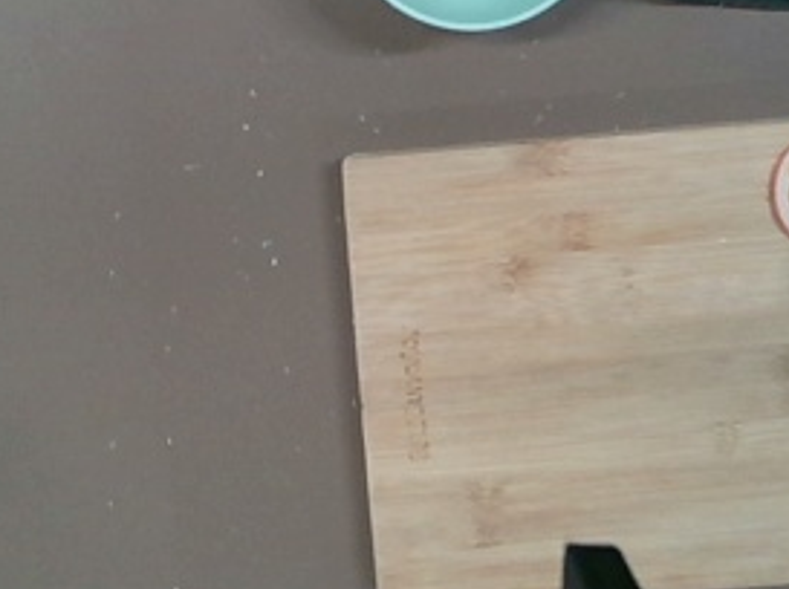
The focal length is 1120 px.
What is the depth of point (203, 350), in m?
0.560
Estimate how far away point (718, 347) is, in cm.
54.5
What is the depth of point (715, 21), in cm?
53.3
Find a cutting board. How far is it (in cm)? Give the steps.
Location: (588, 316)
Edges: (682, 131), (720, 588)
Apparent span = sqrt((720 - 682)**2 + (588 - 131)**2) = 459 px
Physical span ~ 23.6 cm
Distance from the camera = focal length * physical span / apparent span = 1120 * 23.6 / 459 = 57.6 cm
